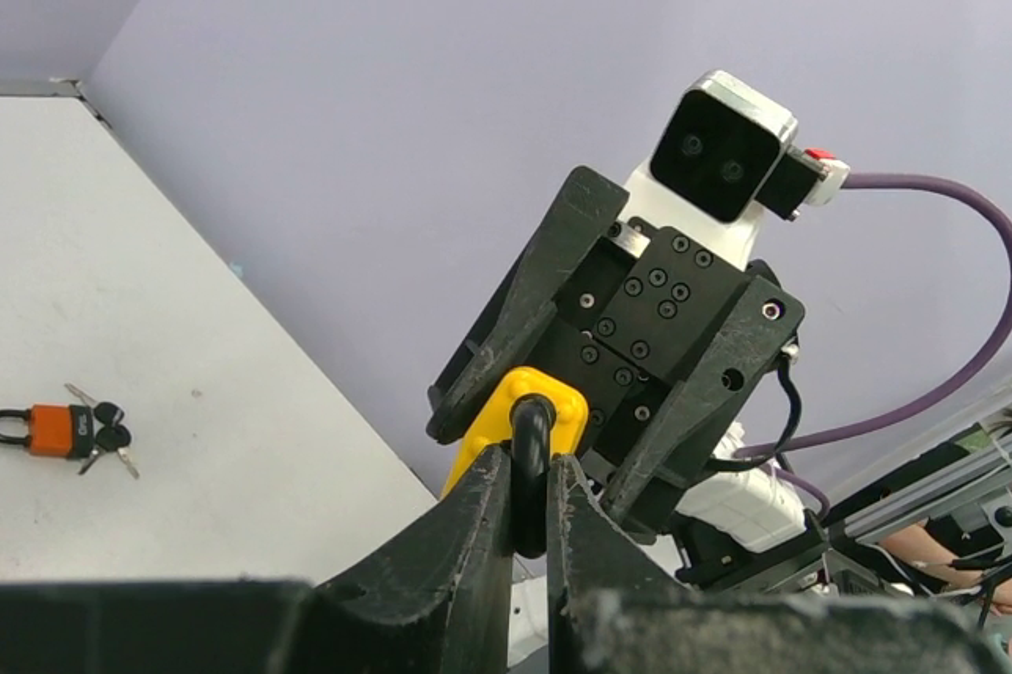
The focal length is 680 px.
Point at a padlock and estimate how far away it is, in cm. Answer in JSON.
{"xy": [62, 428], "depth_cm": 56.4}
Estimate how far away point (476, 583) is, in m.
0.082
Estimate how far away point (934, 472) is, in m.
0.784
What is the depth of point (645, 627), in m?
0.033
